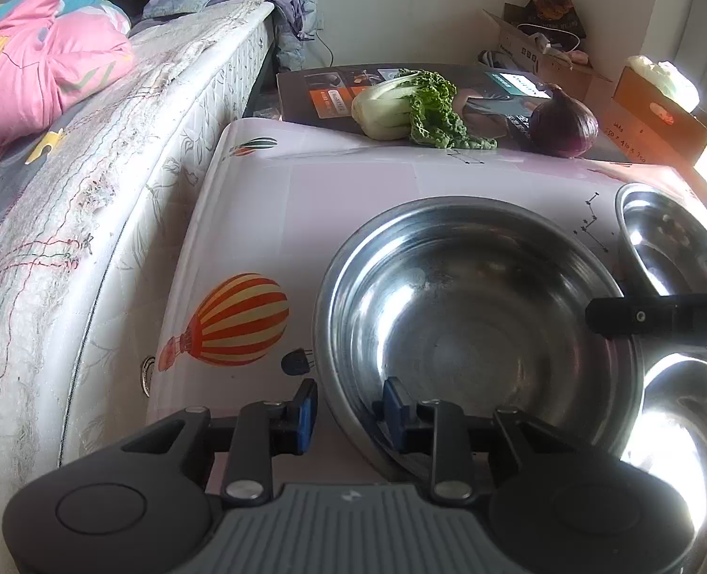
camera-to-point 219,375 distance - 0.179 m.
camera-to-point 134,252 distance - 0.294 m.
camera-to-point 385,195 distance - 0.261 m.
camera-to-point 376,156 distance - 0.296 m.
